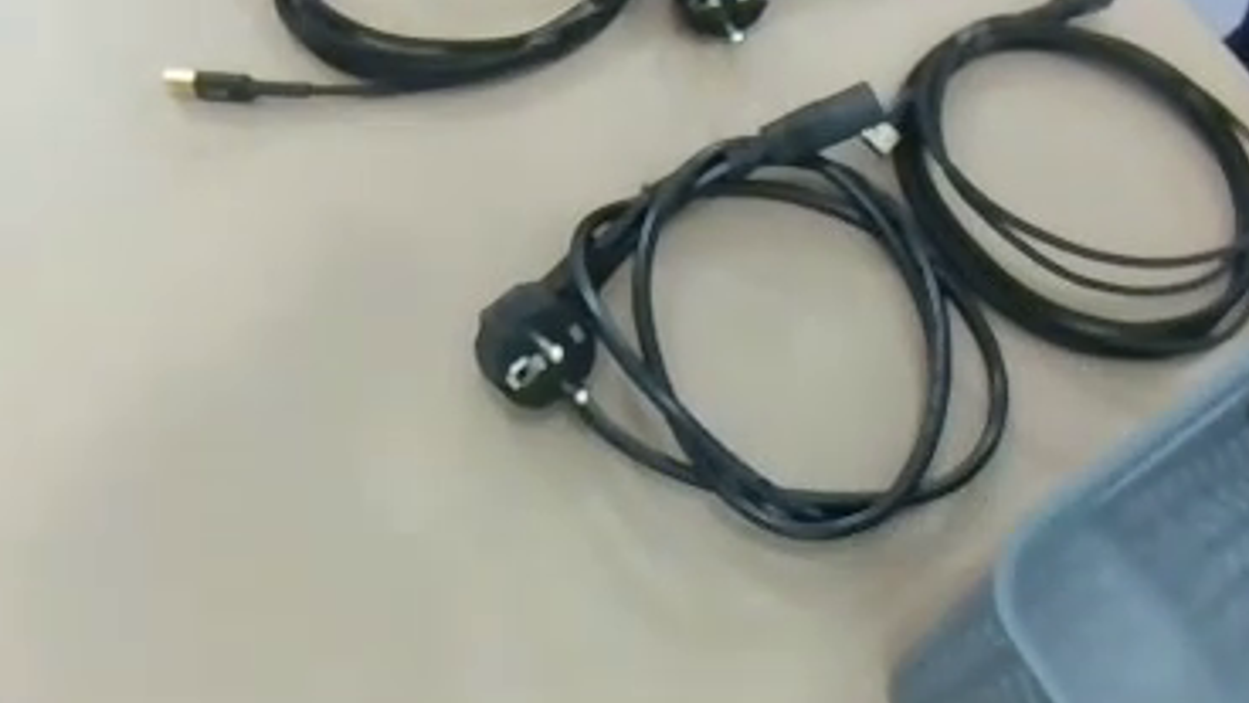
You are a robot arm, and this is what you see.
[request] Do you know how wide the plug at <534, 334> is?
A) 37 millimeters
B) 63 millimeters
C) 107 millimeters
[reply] A) 37 millimeters
